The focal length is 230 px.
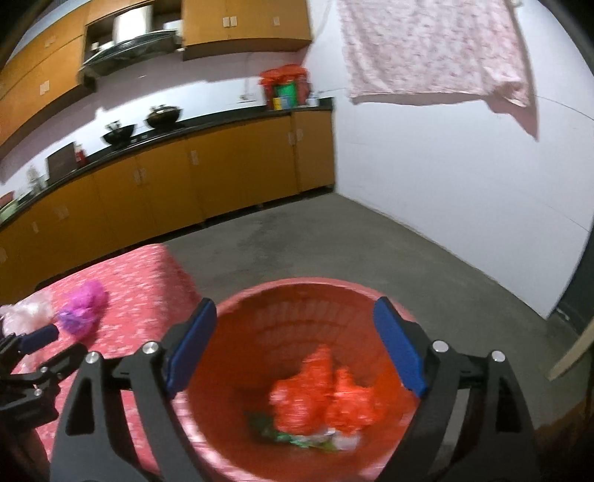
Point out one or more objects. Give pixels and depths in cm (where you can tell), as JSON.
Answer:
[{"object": "whitish clear bag", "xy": [22, 315]}, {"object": "purple bag", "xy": [83, 308]}, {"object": "wooden plank", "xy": [571, 355]}, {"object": "pink flowered cloth", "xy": [427, 48]}, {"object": "red plastic basket", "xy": [297, 292], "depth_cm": 31.5}]

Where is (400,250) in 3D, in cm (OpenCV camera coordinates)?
(58.1, 4.7, 116.7)

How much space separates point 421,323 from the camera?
0.74 metres

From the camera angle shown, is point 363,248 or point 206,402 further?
point 363,248

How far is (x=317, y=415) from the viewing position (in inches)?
9.61

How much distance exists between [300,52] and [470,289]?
92.67 inches

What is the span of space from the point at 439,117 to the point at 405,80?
274 millimetres

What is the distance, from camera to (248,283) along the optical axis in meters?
1.08

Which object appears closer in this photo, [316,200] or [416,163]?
[416,163]

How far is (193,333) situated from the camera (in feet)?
0.27

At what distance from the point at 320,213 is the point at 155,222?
1.23m

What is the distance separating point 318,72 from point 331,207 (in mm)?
1216

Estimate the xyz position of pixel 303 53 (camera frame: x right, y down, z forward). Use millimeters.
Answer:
(76, -1805, 1624)

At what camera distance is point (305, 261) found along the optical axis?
118.4cm

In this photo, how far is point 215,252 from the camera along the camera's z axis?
4.402 ft

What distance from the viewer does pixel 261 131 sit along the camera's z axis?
1494 millimetres

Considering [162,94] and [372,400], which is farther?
[162,94]

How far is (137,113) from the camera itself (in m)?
1.39
